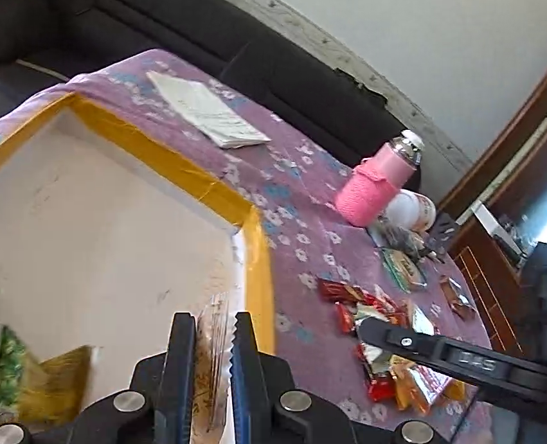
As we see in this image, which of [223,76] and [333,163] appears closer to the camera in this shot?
[333,163]

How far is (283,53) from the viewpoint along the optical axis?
157.6 cm

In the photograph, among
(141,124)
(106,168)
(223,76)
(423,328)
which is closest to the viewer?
(106,168)

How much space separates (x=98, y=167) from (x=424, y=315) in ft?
1.584

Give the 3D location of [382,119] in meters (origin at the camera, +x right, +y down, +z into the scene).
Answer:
(0.516, -0.471, 1.761)

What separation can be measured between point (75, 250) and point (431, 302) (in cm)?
60.7

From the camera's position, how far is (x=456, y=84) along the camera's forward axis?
1.827 metres

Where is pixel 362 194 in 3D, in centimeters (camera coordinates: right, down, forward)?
(15.0, -4.6, 65.6)

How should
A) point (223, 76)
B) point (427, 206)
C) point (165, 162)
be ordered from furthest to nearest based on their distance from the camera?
point (223, 76) → point (427, 206) → point (165, 162)

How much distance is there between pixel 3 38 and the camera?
3.086 ft

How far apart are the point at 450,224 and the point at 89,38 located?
1.392 meters

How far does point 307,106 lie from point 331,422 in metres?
1.662

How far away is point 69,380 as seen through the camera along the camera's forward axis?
16.1 cm

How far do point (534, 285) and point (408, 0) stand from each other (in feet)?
6.016

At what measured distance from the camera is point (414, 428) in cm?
6.8

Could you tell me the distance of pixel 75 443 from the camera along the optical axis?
0.056 meters

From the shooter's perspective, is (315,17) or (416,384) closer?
(416,384)

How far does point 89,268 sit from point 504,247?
160.6 cm

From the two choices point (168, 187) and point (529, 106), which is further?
point (529, 106)

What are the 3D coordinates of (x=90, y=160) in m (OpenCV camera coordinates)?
(-0.164, -0.057, 0.329)

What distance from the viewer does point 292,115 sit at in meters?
1.627

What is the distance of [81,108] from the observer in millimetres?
324

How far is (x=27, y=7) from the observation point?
1.067m
